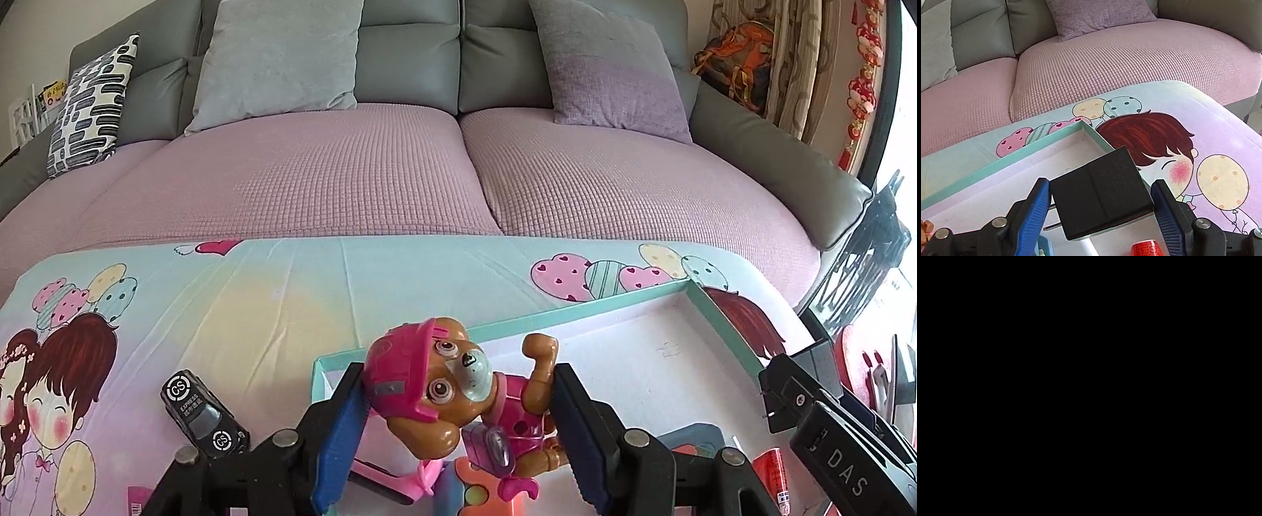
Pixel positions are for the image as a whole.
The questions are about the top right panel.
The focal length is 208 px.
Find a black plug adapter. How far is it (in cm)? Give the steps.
Location: (1102, 193)
Opposite edges: (1057, 212), (1141, 178)
Size in the image = sqrt((1141 - 1057)^2 + (212 - 178)^2) = 91 px
Actual size ≈ 4.8 cm
Distance from the camera = focal length * actual size / size in the image = 208 * 4.8 / 91 = 11.0 cm
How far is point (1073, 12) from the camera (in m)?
0.65
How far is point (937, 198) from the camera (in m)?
0.19
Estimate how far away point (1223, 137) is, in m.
0.23
